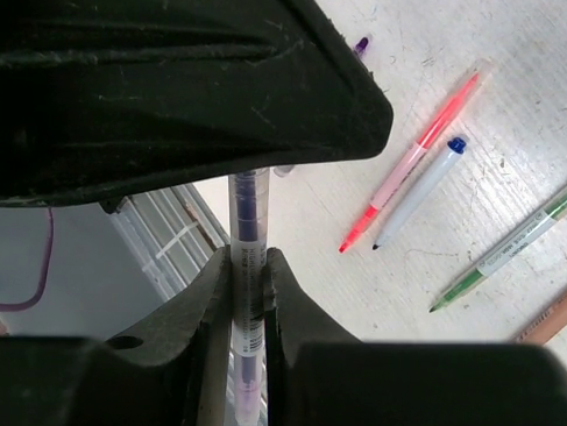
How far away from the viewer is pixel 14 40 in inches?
2.51

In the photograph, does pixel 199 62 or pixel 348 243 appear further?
pixel 348 243

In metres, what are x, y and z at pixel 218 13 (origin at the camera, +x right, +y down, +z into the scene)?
(-0.011, -0.034, 0.076)

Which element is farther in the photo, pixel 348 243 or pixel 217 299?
pixel 348 243

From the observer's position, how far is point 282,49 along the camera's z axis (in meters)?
0.083

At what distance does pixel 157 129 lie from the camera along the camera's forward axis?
8.3cm

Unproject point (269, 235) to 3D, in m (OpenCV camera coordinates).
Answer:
(-0.011, 0.017, 0.348)

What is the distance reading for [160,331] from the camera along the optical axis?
80mm

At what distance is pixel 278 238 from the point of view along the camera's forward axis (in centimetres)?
34.3

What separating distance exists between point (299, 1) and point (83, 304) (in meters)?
0.558

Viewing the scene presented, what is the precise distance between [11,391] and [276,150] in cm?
6.8

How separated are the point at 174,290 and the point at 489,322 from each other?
11.11 inches

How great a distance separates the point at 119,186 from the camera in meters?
0.078

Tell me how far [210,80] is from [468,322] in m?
0.251

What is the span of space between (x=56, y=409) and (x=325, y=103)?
7.4 centimetres

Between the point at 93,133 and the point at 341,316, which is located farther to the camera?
the point at 341,316

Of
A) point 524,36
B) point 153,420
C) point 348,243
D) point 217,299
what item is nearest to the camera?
point 153,420

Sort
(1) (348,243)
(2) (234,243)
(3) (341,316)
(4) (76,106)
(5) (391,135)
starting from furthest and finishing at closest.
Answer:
(3) (341,316)
(1) (348,243)
(5) (391,135)
(2) (234,243)
(4) (76,106)

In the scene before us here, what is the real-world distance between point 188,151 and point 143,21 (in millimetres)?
24

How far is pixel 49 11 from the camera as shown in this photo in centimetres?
6.8

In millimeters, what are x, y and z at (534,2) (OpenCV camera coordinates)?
(116, -97, 211)

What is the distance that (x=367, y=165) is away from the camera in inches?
11.20

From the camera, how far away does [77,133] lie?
3.11 inches
